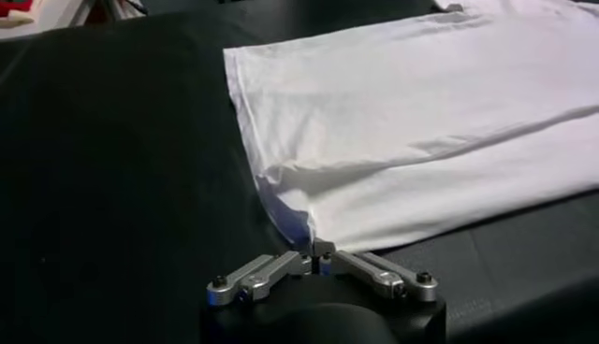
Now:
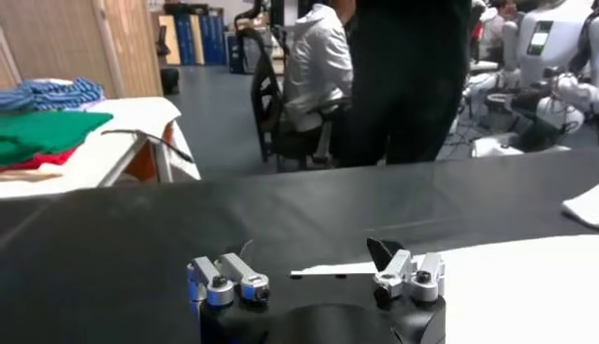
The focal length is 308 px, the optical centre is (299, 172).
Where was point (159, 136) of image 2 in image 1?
out of view
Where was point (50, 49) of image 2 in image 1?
out of view
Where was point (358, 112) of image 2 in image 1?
out of view
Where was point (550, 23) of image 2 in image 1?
out of view
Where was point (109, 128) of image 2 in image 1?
out of view
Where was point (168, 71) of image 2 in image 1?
out of view
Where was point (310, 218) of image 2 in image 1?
[244, 23]
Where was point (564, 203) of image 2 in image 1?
out of view
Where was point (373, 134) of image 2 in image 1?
out of view
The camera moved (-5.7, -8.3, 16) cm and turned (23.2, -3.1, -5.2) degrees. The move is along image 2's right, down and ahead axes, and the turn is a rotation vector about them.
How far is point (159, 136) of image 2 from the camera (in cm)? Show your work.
Match in image 1: out of view, so can't triangulate
Depth ≈ 74.1 cm
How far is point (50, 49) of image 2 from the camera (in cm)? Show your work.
Match in image 1: out of view, so can't triangulate
Depth ≈ 160.6 cm
